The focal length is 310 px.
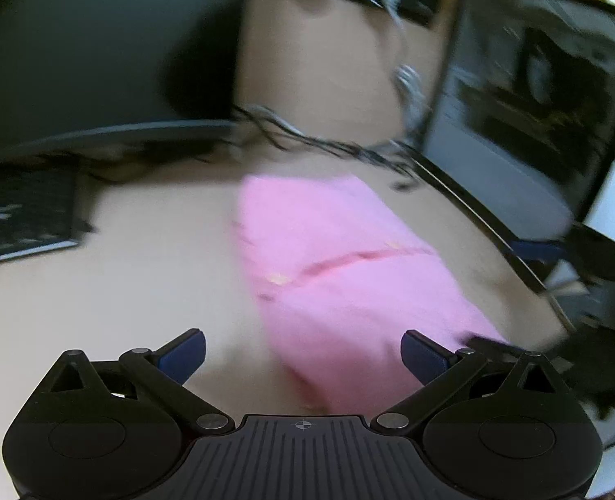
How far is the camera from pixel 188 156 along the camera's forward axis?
0.438 metres

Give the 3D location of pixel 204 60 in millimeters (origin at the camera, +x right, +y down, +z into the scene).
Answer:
(-100, -187, 252)

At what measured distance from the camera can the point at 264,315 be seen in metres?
0.249

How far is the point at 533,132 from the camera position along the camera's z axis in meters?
0.307

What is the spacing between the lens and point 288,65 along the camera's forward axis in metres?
0.446

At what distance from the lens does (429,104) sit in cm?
51.6

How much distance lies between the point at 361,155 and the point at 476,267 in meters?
0.288

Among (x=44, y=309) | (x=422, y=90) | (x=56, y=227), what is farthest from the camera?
(x=422, y=90)

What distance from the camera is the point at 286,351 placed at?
21.9 cm

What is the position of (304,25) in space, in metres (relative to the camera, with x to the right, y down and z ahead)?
(-0.003, -0.364, 0.407)

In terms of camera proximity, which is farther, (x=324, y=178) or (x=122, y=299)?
(x=324, y=178)

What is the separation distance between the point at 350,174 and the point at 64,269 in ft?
1.376

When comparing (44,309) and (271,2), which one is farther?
(271,2)

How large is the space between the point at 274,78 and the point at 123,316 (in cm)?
42.2

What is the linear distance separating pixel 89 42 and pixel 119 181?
208 millimetres

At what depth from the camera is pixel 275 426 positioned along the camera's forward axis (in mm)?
59

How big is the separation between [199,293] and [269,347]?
0.079 m

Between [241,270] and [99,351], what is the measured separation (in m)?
0.149

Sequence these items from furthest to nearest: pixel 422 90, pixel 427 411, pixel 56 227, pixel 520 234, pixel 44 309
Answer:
pixel 422 90 → pixel 520 234 → pixel 56 227 → pixel 44 309 → pixel 427 411

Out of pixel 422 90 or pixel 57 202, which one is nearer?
pixel 57 202

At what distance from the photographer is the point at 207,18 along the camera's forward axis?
8.99 inches

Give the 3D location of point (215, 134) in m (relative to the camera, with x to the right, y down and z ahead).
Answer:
(-0.095, -0.120, 0.296)

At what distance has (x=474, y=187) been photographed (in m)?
0.416
